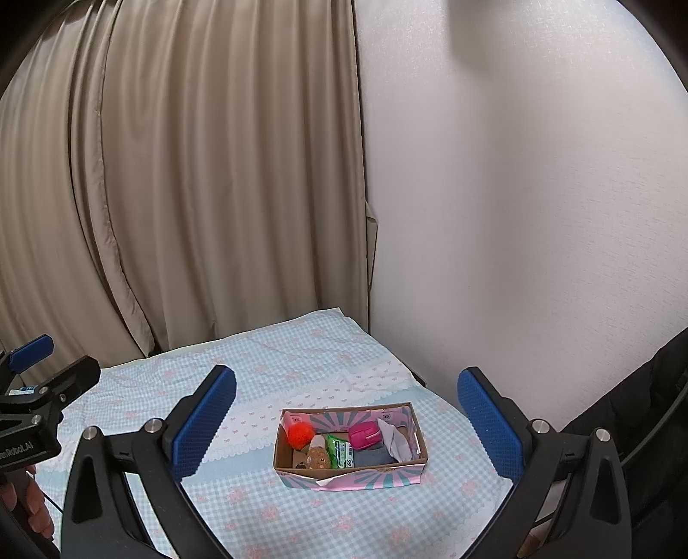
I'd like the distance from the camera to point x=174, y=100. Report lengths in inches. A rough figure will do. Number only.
24
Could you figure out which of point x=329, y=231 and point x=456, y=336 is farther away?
point x=329, y=231
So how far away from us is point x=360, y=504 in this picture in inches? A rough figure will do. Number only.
17
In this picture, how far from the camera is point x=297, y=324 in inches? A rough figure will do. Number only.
40
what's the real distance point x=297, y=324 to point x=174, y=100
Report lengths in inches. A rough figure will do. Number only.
40
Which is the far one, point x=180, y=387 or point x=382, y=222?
point x=382, y=222
